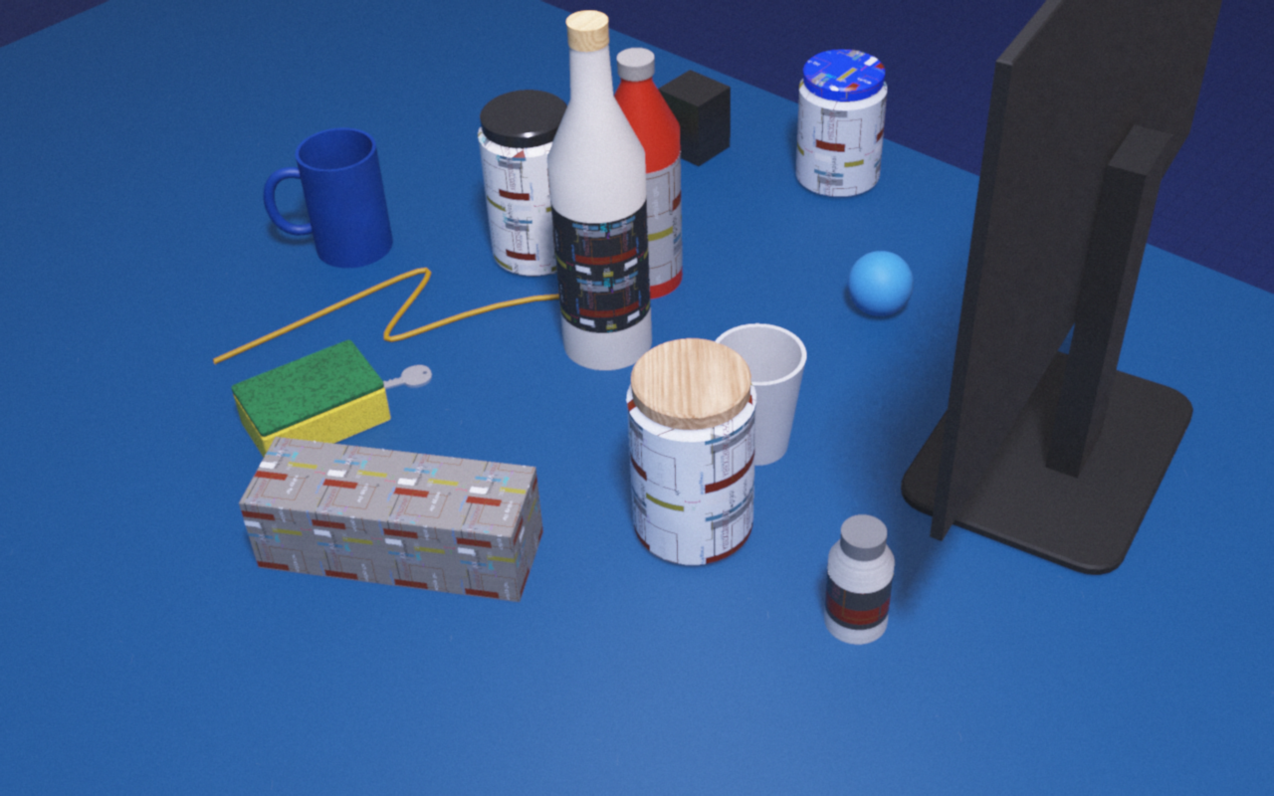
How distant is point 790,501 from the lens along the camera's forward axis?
1.12m

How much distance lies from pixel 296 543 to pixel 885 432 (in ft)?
1.51

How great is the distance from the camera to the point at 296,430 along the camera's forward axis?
1159mm

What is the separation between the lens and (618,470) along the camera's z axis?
115.6 cm

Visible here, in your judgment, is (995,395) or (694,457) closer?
(995,395)

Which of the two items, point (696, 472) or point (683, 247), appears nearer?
point (696, 472)

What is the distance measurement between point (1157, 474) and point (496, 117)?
1.999 ft

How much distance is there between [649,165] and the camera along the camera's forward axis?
4.014 ft

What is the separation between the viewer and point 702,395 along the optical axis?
99.5 cm

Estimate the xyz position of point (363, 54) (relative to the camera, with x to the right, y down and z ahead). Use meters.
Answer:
(-0.307, -0.386, 1.666)

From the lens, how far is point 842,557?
38.67 inches

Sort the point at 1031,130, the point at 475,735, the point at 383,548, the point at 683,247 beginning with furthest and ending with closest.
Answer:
the point at 683,247
the point at 383,548
the point at 475,735
the point at 1031,130

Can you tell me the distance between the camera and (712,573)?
1.07m

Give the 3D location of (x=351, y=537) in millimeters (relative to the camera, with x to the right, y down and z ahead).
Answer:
(-201, 99, 1048)

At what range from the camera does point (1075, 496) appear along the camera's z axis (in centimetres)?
110.4

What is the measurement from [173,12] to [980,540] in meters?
1.19

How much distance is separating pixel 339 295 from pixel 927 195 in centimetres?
56.0
